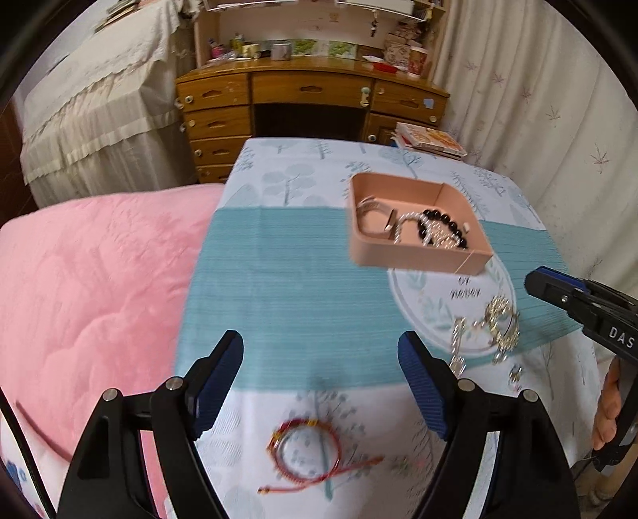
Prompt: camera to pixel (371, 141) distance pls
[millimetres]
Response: 994 millimetres

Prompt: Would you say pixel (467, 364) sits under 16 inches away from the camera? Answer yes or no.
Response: yes

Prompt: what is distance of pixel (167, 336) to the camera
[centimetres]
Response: 33.5 centimetres

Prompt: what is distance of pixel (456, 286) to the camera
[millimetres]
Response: 270 millimetres

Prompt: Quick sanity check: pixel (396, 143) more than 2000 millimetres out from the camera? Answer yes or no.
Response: no

